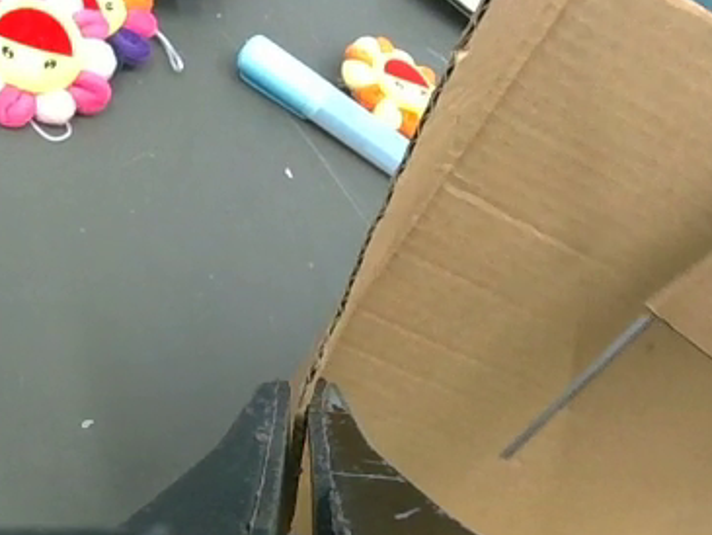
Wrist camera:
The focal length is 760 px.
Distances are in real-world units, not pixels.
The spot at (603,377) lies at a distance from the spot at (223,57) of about twenty-six centimetres.
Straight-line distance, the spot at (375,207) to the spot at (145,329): fourteen centimetres.
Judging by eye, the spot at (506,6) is fifteen centimetres from the camera.
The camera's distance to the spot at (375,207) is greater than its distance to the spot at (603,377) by seventeen centimetres.
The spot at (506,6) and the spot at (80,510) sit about eighteen centimetres from each other.
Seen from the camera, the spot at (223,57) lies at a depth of thirty-eight centimetres.
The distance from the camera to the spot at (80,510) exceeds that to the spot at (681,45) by six centimetres.
